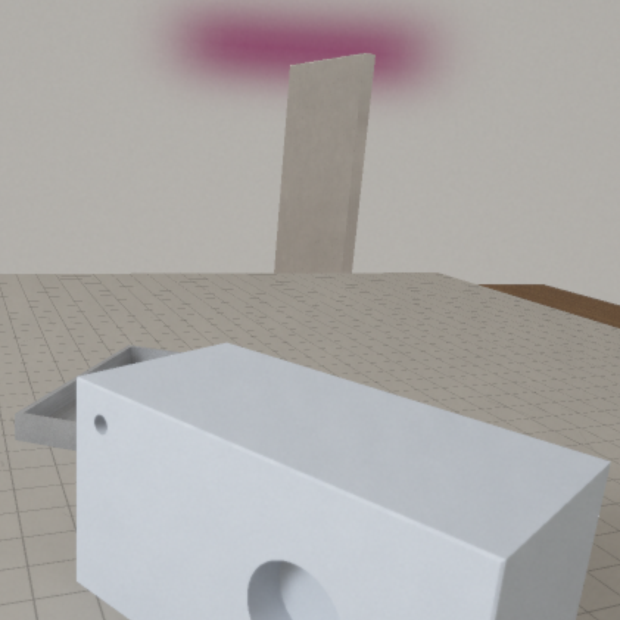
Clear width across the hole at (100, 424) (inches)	0.2
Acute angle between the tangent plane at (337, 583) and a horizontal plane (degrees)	90
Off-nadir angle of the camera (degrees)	78
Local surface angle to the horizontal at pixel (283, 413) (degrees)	0
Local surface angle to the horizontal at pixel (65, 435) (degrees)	90
